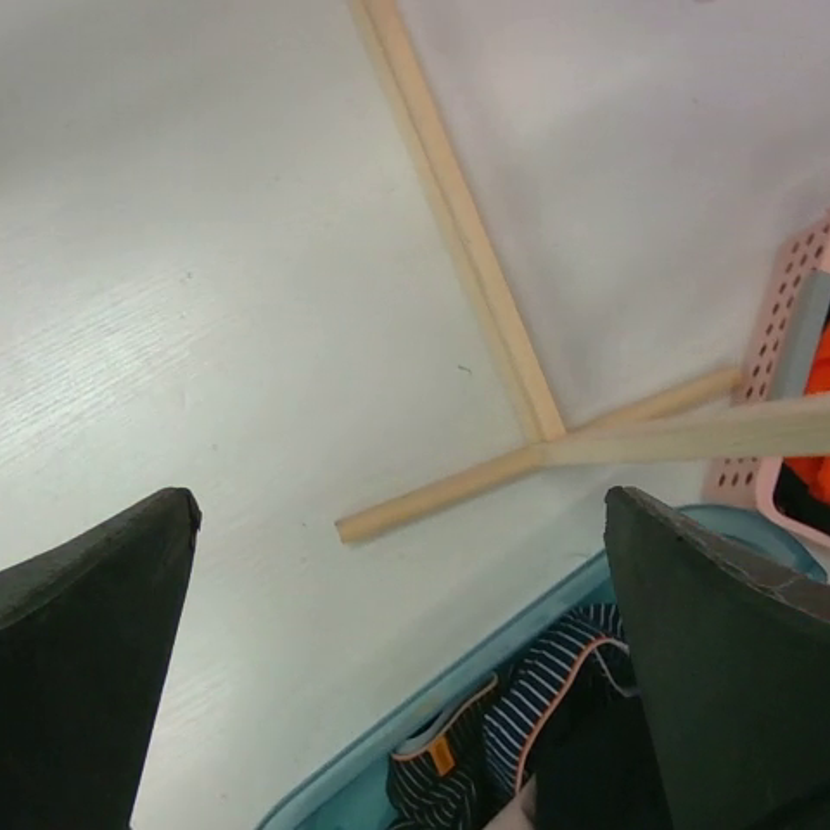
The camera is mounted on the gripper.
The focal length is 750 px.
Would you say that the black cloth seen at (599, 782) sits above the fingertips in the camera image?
Nope.
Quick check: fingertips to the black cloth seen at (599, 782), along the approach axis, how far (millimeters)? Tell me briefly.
10 mm from the fingertips.
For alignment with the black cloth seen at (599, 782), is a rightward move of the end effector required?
yep
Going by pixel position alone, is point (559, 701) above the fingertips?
Nope.
